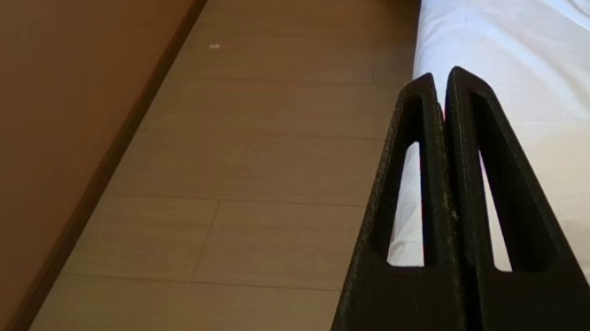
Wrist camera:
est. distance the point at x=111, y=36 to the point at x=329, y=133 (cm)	54.2
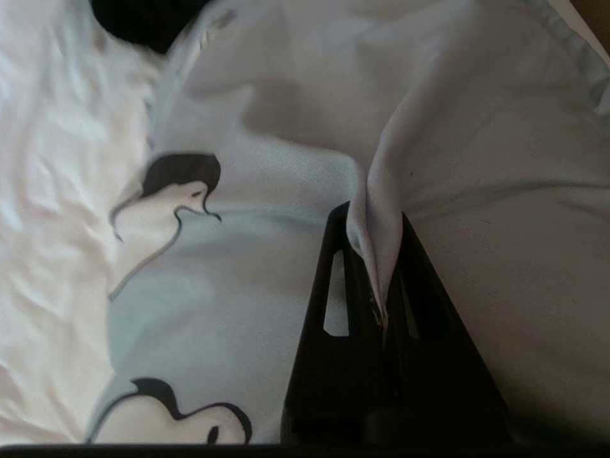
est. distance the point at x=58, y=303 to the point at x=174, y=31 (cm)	34.8
